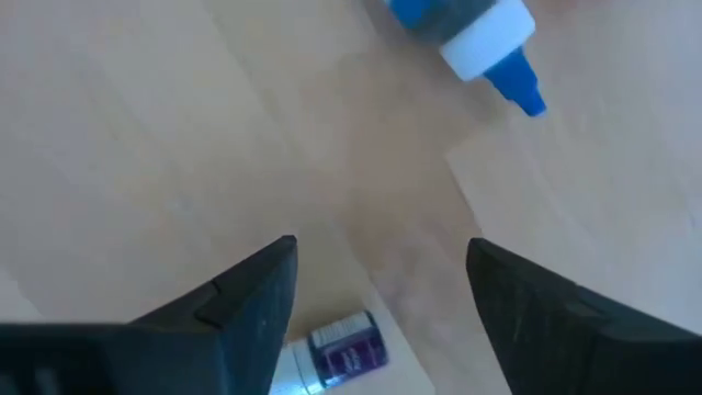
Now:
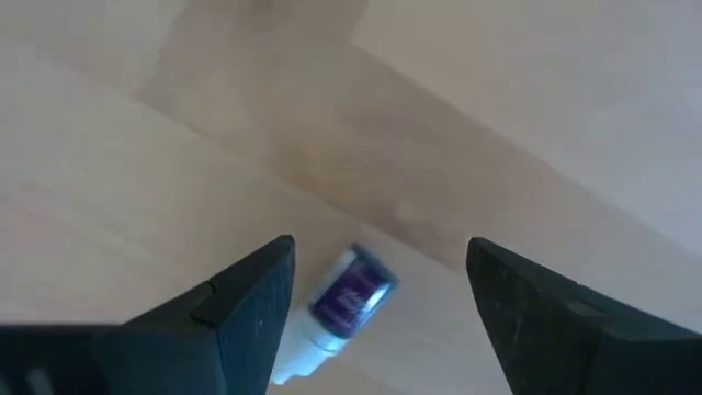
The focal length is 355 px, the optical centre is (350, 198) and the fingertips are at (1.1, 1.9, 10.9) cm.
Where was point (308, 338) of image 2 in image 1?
[299, 374]
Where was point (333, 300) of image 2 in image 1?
[337, 351]
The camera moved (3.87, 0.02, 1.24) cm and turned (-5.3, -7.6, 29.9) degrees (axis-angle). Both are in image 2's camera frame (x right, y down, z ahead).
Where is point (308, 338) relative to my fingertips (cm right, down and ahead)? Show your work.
In image 1: (299, 374)
Lens distortion: small
Corrected for the turn = (299, 374) rotated by (5.3, 7.6, -29.9) degrees = (428, 327)
Parallax in x = 428 - 308 = 120 px
Pixels from centre = 428 - 350 = 78 px
Depth = (focal length * move right - pixels from centre * move ahead) / parallax = (355 * 3.87 - 78 * 1.24) / 120 = (1373.85 - 96.72) / 120 = 1277.13 / 120 = 10.6 cm
Right of the camera = (x - centre x) * depth / focal length = (308 - 350) * 10.6 / 355 = -1.3 cm
Down from the camera = (y - centre y) * depth / focal length = (338 - 198) * 10.6 / 355 = 4.2 cm
Offset = (right, down, depth) - fingertips = (-1.3, 4.2, 10.6) - (1.1, 1.9, 10.9) = (-2.4, 2.3, -0.3) cm
Would the fingertips close on that exact spot? no
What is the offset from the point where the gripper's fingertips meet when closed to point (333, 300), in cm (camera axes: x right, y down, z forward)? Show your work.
In image 1: (337, 351)
Lens distortion: small
Corrected for the turn = (337, 351) rotated by (5.3, 7.6, -29.9) degrees = (450, 292)
Parallax in x = 450 - 333 = 117 px
Pixels from centre = 450 - 350 = 100 px
Depth = (focal length * move right - pixels from centre * move ahead) / parallax = (355 * 3.87 - 100 * 1.24) / 117 = (1373.85 - 124) / 117 = 1249.85 / 117 = 10.7 cm
Right of the camera = (x - centre x) * depth / focal length = (333 - 350) * 10.7 / 355 = -0.5 cm
Down from the camera = (y - centre y) * depth / focal length = (300 - 198) * 10.7 / 355 = 3.1 cm
Offset = (right, down, depth) - fingertips = (-0.5, 3.1, 10.7) - (1.1, 1.9, 10.9) = (-1.6, 1.2, -0.2) cm
Would the fingertips close on that exact spot? maybe
